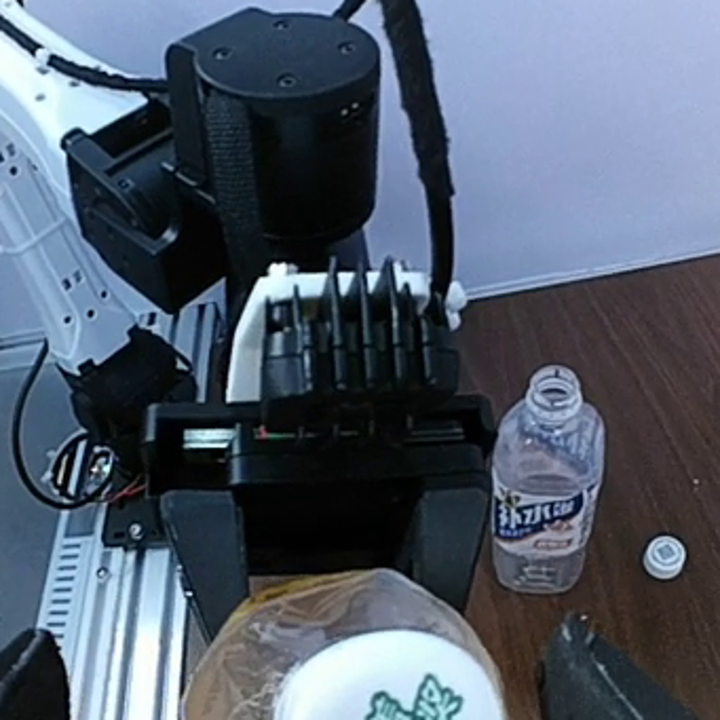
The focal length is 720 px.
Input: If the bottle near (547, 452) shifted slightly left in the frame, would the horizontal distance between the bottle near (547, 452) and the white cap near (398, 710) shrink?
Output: Yes
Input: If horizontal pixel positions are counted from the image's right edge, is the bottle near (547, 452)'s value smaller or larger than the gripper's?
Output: Smaller
